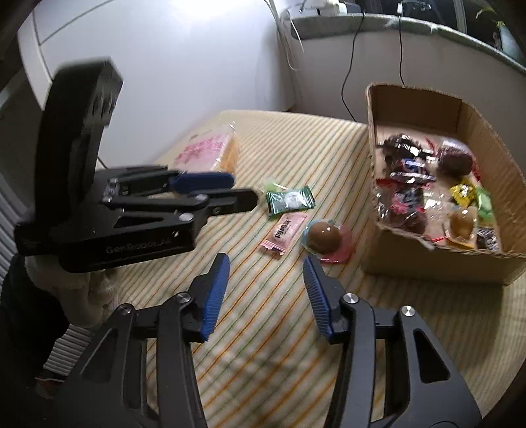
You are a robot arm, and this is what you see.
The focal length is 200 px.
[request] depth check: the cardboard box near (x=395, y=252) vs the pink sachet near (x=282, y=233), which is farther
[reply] the pink sachet
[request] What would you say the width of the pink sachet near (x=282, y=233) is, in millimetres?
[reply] about 21 mm
